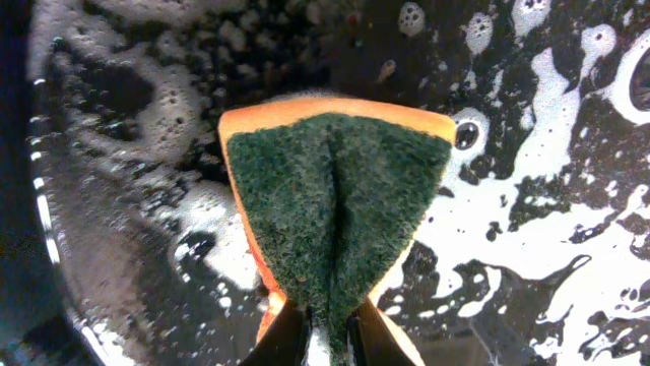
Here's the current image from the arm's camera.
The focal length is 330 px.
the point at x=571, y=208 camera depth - 4.8 inches.
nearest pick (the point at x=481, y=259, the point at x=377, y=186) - The point at x=377, y=186.
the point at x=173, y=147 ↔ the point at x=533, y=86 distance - 4.2 inches.
